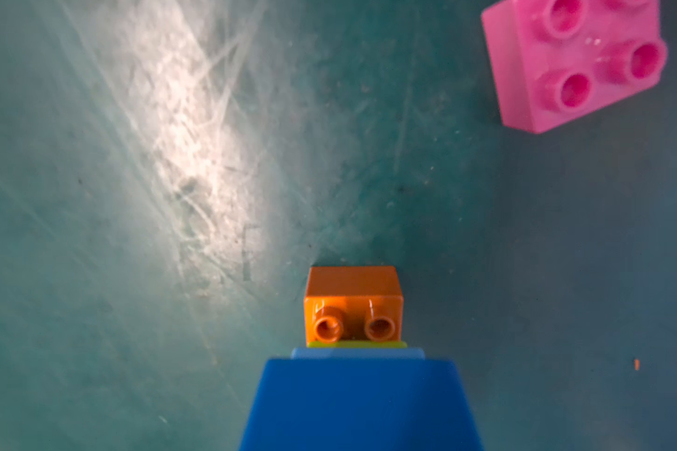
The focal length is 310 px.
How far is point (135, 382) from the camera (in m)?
0.133
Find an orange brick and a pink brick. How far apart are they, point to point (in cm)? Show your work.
Orange brick: at (353, 302), depth ≈ 9.6 cm
Pink brick: at (576, 51), depth ≈ 7.8 cm
Gap in the image plane ≈ 8.2 cm
Depth gap = 9.6 − 7.8 = 1.8 cm
Straight-line distance = √(gap in the image plane² + depth gap²) = √(8.2² + 1.8²) = 8.4 cm
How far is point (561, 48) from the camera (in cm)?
7.7
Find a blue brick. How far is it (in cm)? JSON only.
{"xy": [358, 439], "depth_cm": 6.2}
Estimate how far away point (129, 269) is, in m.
0.114
